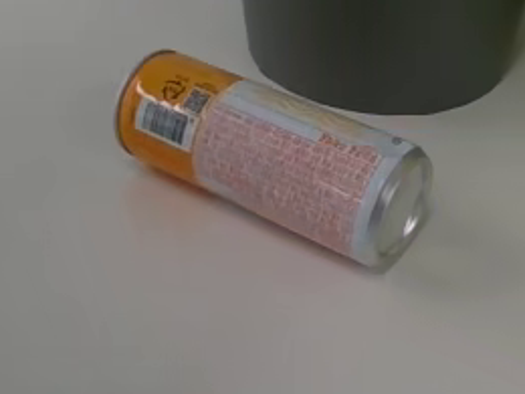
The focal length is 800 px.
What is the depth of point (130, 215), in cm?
34.6
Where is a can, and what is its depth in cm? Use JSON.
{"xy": [364, 194], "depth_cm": 29.9}
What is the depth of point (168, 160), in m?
0.340
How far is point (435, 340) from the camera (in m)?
0.305
